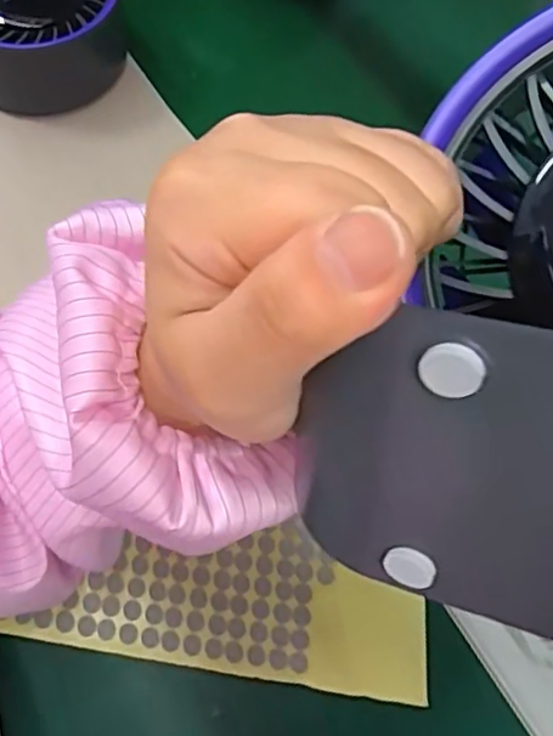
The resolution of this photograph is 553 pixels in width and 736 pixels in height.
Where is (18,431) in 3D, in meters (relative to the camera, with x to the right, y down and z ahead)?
(-0.100, 0.024, 0.256)

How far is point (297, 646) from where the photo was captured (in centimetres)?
39.4

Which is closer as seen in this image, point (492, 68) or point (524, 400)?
point (524, 400)

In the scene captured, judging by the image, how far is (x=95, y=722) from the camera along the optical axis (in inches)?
14.55

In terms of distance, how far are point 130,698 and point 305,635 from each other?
99mm

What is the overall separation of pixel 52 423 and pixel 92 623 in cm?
19.9

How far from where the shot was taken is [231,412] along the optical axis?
139 mm

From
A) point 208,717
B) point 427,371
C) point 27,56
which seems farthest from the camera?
point 27,56

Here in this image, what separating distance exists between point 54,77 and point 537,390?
488 millimetres

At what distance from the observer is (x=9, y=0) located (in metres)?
0.49

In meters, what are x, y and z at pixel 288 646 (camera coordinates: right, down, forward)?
(0.004, 0.149, 0.393)

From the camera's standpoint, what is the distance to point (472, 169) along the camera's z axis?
0.20 metres

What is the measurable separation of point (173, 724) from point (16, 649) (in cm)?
9.2

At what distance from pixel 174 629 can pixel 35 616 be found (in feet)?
0.25

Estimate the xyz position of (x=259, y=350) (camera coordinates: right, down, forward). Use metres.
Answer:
(-0.003, -0.003, 0.120)

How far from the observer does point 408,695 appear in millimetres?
391

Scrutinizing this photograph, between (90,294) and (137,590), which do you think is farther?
(137,590)

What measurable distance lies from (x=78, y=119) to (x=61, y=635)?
0.39m

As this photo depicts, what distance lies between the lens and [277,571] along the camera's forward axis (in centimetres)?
40.8

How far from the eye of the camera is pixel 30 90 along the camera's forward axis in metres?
0.50

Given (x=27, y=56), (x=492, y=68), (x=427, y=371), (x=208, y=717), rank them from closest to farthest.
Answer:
(x=427, y=371)
(x=492, y=68)
(x=208, y=717)
(x=27, y=56)

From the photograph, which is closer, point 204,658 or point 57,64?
point 204,658

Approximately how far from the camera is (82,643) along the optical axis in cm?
37.8
